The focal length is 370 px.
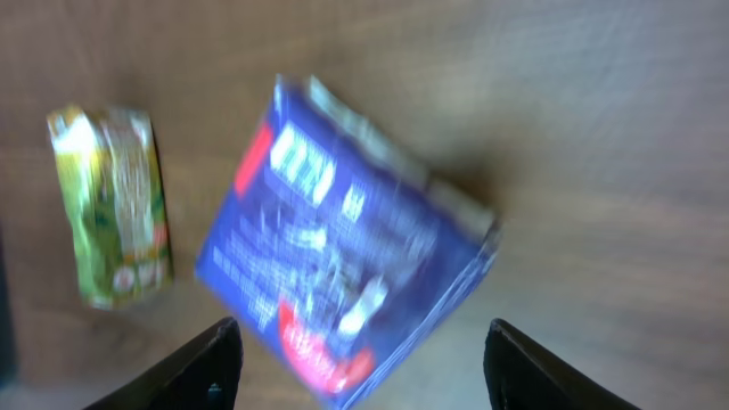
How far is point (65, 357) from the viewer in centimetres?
37.9

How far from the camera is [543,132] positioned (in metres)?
0.184

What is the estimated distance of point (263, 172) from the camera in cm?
18.2

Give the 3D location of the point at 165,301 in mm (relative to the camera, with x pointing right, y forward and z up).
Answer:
(-163, 307, -82)

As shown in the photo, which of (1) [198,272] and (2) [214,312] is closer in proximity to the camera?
(1) [198,272]

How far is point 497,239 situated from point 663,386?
0.351 ft

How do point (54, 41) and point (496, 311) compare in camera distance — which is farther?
point (54, 41)

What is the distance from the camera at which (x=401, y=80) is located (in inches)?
8.10

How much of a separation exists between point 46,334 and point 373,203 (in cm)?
42.7

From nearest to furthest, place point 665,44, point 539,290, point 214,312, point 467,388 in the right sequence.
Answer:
point 665,44 → point 539,290 → point 467,388 → point 214,312

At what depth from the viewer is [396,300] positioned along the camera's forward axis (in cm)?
16.6

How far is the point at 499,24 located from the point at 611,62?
0.054 meters

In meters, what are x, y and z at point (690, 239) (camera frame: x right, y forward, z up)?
(0.152, 0.168, -0.017)

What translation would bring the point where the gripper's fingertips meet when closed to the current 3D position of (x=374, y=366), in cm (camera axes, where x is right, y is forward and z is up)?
(0.6, 8.1, -4.3)

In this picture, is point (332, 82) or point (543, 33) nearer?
point (543, 33)

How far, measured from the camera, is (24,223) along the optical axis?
1.205ft

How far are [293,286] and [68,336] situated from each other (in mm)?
335

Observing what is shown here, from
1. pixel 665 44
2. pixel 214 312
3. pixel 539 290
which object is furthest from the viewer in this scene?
pixel 214 312

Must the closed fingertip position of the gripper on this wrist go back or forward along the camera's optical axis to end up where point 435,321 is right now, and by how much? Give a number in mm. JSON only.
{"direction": "forward", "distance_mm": 75}

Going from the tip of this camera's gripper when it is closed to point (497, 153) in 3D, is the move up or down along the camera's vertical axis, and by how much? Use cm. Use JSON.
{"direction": "up", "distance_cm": 6.1}

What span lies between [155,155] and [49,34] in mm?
151

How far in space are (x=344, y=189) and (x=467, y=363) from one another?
13.3 centimetres

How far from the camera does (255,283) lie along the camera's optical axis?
0.195 meters

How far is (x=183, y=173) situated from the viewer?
0.907 ft

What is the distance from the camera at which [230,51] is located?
0.245m

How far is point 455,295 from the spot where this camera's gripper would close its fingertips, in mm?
81

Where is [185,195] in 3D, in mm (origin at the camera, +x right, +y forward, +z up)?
(-134, 279, 6)
